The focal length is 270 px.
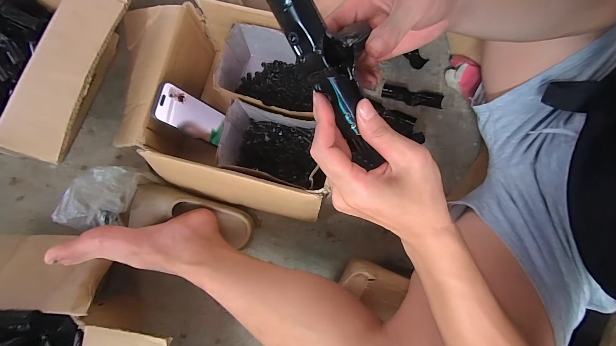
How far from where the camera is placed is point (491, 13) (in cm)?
28.0

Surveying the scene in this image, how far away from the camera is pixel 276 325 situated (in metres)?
0.347

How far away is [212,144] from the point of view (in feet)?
1.750

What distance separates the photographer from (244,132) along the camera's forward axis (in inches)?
21.89

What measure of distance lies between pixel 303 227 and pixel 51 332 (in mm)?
405

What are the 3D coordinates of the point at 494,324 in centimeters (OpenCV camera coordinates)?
(15.2, 12.4, 22.0)

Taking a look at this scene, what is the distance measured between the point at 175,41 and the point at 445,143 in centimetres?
56.0

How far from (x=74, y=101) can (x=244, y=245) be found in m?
0.355

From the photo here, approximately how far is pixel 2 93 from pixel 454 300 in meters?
0.816

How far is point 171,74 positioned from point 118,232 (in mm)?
281

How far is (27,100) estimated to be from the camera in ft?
1.443

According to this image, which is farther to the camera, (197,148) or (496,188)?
(197,148)

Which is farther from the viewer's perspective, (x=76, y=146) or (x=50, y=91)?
(x=76, y=146)

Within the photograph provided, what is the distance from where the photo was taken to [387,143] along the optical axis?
0.694 feet

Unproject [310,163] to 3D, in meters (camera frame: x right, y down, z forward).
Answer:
(0.005, -0.019, 0.513)

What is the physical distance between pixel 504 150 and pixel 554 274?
19.5 centimetres

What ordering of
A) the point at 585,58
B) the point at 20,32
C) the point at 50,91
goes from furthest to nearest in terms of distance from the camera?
the point at 20,32, the point at 50,91, the point at 585,58

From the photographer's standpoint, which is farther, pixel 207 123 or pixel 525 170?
pixel 207 123

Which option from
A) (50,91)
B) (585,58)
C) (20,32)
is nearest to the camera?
(585,58)

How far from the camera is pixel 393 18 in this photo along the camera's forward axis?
0.226m

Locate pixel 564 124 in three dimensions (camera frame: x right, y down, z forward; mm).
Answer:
(355, -67, 372)

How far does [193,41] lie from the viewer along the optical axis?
1.696 ft

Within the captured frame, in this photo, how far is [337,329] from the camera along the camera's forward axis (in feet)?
1.087
